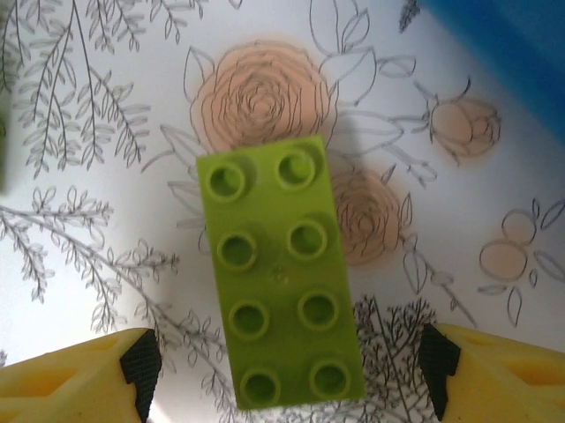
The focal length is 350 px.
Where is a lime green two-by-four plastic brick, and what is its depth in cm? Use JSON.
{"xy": [278, 273], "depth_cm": 8.1}
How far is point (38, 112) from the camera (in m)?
0.107
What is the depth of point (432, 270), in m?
0.097
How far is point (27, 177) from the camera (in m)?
0.108
